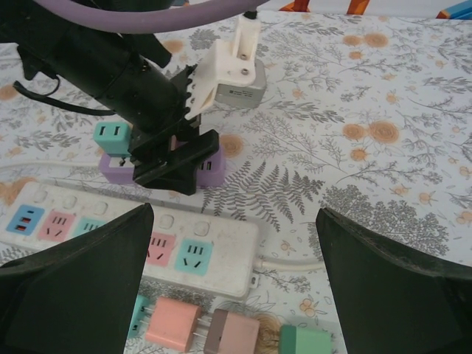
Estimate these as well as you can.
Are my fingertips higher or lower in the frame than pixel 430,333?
Higher
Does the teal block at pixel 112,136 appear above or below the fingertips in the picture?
Above
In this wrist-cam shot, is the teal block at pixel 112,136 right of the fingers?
Nope
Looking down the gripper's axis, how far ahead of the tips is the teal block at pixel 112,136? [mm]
167
